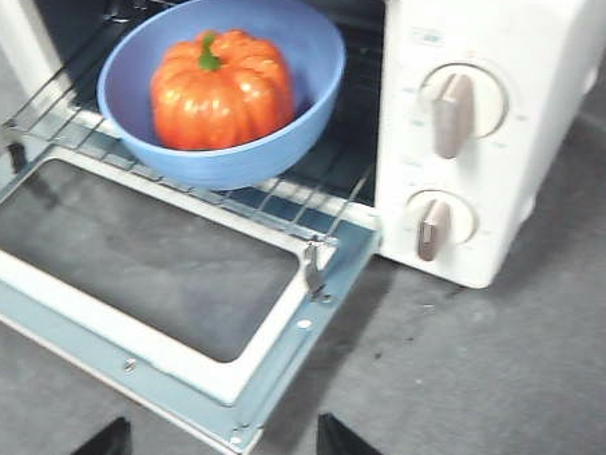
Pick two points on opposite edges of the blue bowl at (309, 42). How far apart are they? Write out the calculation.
Real size ≈ 12.9 cm
Opposite edges: (108, 59), (329, 114)
Apparent size = sqrt((329 - 108)^2 + (114 - 59)^2) = 228 px
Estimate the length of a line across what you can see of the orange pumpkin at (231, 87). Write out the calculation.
Real size ≈ 7.6 cm
Opposite edges: (152, 98), (290, 79)
Apparent size = sqrt((290 - 152)^2 + (98 - 79)^2) = 139 px
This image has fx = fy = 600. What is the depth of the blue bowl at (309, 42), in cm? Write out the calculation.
Distance from the camera = focal length * real size / apparent size = 600 * 12.9 / 228 = 33.9 cm
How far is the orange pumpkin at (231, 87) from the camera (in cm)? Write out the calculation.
Distance from the camera = focal length * real size / apparent size = 600 * 7.6 / 139 = 32.8 cm
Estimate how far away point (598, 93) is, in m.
0.457
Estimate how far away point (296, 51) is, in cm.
34.4
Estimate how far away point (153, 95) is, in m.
0.343
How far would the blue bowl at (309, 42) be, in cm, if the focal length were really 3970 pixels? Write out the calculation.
Distance from the camera = focal length * real size / apparent size = 3970 * 12.9 / 228 = 224.6 cm
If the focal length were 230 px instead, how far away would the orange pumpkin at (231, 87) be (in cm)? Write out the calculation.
Distance from the camera = focal length * real size / apparent size = 230 * 7.6 / 139 = 12.6 cm
